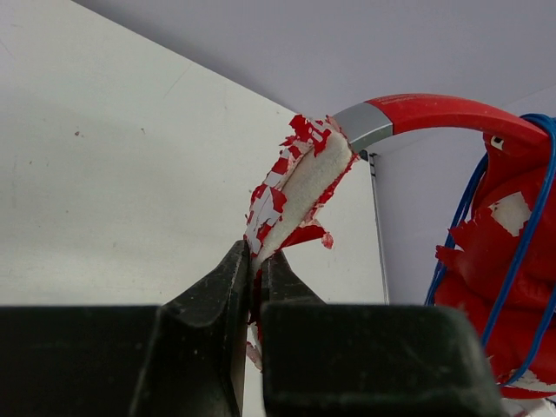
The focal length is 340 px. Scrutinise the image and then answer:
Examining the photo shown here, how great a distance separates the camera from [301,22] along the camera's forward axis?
542mm

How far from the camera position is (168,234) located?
49.8cm

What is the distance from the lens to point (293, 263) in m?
0.641

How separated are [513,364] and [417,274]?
0.701 metres

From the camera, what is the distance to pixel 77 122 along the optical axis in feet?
1.494

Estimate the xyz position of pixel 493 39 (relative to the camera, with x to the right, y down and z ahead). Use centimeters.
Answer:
(38.0, -29.4, 57.5)

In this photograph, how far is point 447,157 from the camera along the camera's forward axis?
82.0cm

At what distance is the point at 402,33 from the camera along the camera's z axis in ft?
1.849

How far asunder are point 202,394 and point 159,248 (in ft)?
1.472

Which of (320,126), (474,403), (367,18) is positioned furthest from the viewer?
(367,18)

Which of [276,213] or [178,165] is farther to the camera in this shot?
[178,165]

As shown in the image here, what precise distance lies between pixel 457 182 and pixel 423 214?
105mm

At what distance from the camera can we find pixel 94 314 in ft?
0.113

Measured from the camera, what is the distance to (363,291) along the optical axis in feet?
2.468

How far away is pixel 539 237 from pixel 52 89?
532 mm

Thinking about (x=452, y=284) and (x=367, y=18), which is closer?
(x=452, y=284)

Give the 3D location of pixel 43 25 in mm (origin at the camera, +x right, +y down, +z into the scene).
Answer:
(-309, -253, 458)

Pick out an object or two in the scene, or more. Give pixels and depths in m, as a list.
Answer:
- headband (300, 187): 0.109 m
- headphones (495, 235): 0.144 m
